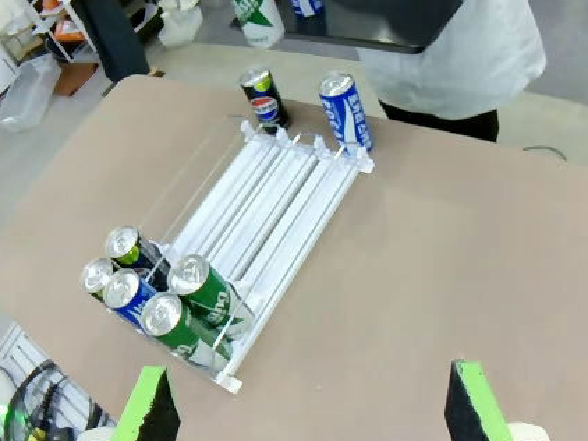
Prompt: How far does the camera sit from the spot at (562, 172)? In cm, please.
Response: 62.2 centimetres or so.

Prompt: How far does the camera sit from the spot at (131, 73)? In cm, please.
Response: 265.8 centimetres or so.

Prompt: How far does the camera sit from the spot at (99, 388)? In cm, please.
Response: 67.7 centimetres or so.

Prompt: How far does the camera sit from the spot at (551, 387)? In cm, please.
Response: 48.3 centimetres or so.

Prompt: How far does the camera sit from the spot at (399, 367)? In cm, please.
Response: 55.9 centimetres or so.

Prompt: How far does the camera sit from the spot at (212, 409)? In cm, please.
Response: 60.5 centimetres or so.

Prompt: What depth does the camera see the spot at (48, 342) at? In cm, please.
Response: The spot at (48, 342) sits about 76.3 centimetres away.

